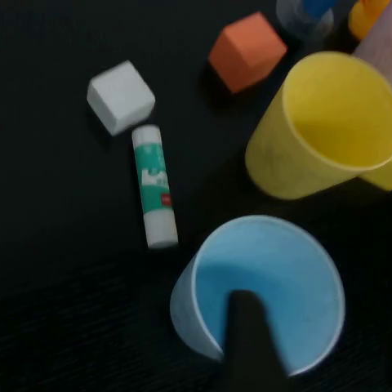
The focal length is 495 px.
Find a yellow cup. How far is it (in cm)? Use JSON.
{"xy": [322, 122], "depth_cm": 34.9}
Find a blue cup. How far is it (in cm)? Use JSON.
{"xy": [285, 282], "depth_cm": 29.3}
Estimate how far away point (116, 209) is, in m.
0.344
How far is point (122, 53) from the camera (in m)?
0.400
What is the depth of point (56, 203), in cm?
33.8
